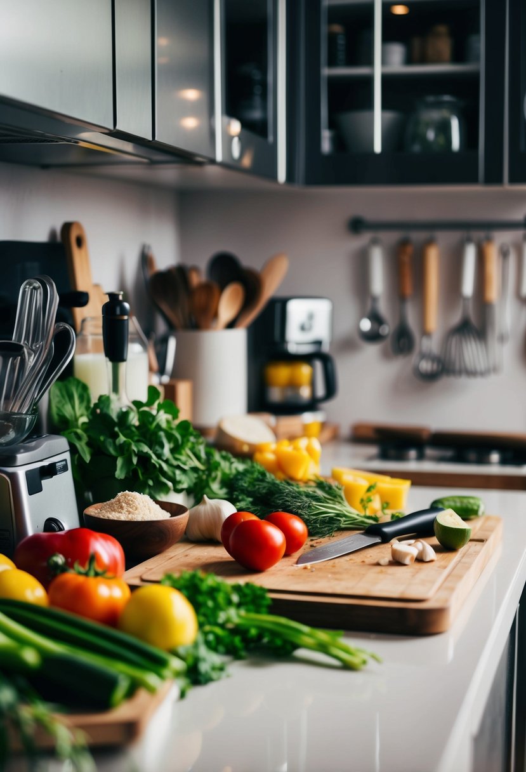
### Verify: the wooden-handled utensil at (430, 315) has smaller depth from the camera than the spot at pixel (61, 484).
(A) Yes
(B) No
(B)

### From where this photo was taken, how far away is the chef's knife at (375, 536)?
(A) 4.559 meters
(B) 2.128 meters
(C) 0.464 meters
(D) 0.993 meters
(B)

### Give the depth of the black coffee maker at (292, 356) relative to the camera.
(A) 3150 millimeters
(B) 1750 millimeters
(A)

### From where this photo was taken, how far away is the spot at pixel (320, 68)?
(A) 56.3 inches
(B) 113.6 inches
(B)

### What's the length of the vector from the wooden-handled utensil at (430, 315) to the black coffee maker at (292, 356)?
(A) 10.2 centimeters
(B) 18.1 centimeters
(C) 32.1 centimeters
(C)

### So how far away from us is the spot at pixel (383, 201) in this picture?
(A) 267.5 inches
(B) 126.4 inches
(B)

